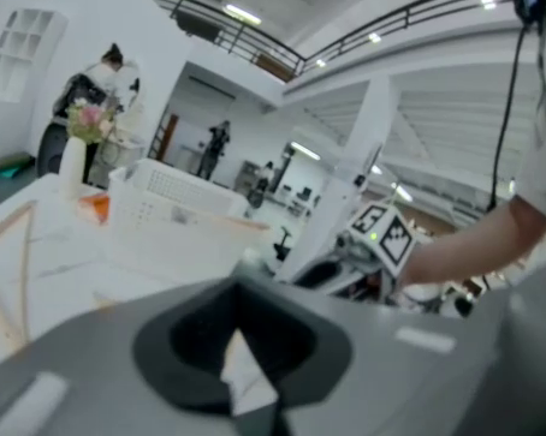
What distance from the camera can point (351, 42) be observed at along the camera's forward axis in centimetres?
195.3

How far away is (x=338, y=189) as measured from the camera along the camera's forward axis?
1.600 m

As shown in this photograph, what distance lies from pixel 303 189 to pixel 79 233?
5744mm

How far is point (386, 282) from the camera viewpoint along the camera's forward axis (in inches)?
8.96

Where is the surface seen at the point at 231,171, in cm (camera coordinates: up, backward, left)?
(119.0, -439.5, 103.8)

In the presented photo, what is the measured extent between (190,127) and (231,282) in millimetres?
4358

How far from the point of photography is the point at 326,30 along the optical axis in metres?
2.898

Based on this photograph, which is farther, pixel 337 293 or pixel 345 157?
pixel 345 157

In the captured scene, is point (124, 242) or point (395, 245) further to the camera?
point (124, 242)

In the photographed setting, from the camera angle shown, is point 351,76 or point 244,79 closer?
point 351,76

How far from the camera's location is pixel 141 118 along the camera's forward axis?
1416mm

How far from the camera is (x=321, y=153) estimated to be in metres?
5.118

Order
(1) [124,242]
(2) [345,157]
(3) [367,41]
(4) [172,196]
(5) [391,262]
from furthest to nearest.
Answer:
1. (3) [367,41]
2. (2) [345,157]
3. (4) [172,196]
4. (1) [124,242]
5. (5) [391,262]

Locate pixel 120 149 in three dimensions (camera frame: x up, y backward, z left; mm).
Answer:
(578, -1160, 1327)

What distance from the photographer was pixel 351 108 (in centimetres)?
263.8

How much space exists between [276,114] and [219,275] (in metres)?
4.702

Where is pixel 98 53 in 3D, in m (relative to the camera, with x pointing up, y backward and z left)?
(1.726, -0.849, 1.790)

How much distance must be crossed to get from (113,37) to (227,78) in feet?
6.791

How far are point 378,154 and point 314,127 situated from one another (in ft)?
10.106

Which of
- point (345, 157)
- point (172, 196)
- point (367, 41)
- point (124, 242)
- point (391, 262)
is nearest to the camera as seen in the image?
point (391, 262)

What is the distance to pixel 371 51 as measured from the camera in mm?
1322

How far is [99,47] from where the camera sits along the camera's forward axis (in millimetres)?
820

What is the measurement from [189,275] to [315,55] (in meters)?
4.253
